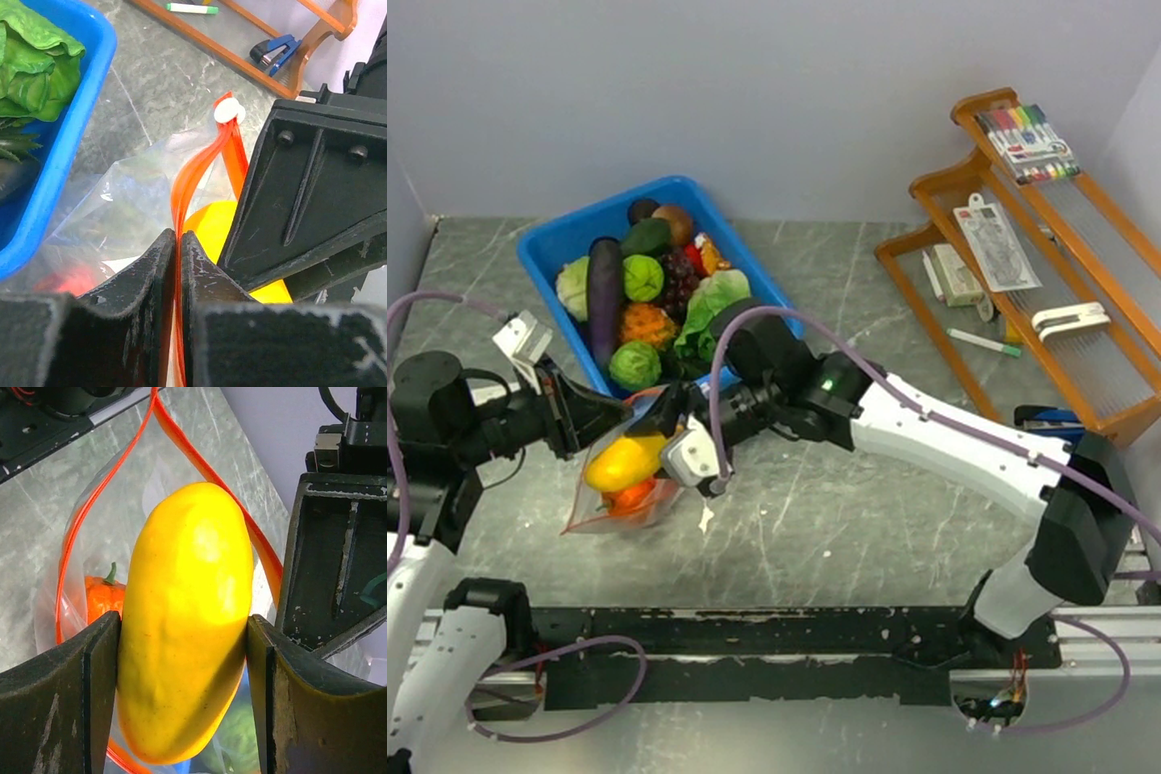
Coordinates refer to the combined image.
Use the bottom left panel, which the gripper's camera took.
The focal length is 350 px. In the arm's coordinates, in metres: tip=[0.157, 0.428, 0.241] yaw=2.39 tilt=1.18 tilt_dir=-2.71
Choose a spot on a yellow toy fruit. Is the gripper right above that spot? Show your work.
Yellow toy fruit: at (185, 621)
Going straight down, the gripper lands at: (185, 622)
Offset right in the image ≈ -0.016 m
Offset up in the image ≈ 0.000 m
Image right, in the arm's axes = (cos(yaw), sin(yaw)) = (cos(2.39), sin(2.39)) = (-0.731, 0.683)
Image up, in the arm's axes = (-sin(yaw), cos(yaw)) = (-0.683, -0.731)
Move = offset right × image right + offset up × image up = -0.016 × (-0.731, 0.683) + 0.000 × (-0.683, -0.731) = (0.012, -0.011) m
Target = tip + move = (0.157, 0.428) + (0.012, -0.011) = (0.169, 0.417) m
Length of the move = √(0.012² + (-0.011)²) = 0.016 m
Lined up (within 0.02 m)? 0.016 < 0.02, so yes
